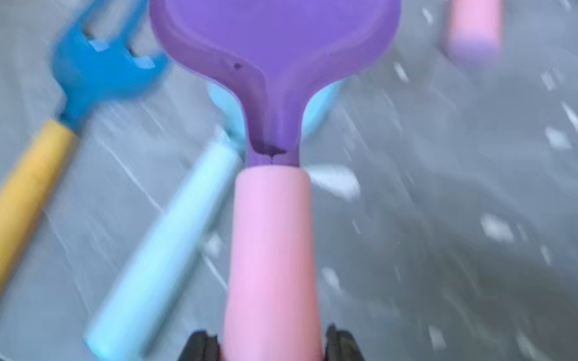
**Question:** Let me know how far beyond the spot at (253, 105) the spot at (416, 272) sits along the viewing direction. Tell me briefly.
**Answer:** Close to 11.5 cm.

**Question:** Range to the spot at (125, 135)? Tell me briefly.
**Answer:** 24.5 cm.

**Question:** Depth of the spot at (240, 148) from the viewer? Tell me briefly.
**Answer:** About 23.0 cm.

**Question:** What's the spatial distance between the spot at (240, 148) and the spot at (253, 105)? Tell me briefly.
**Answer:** That's roughly 13.2 cm.

